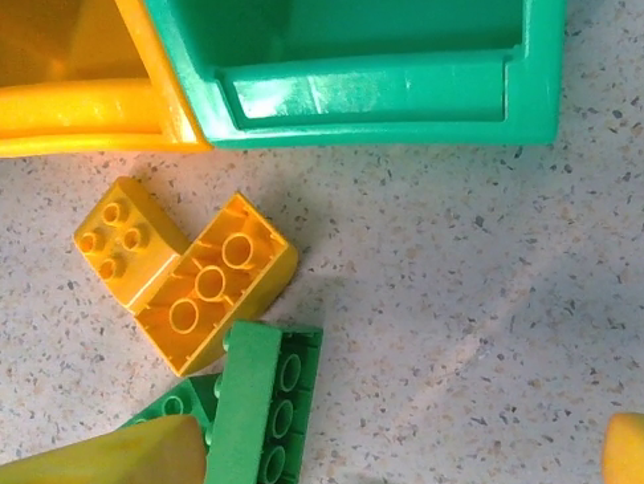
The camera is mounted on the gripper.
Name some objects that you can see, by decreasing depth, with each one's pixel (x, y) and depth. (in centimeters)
1. yellow toy brick: [127, 239]; 20.4 cm
2. green toy brick: [196, 397]; 18.8 cm
3. yellow toy brick: [239, 265]; 18.8 cm

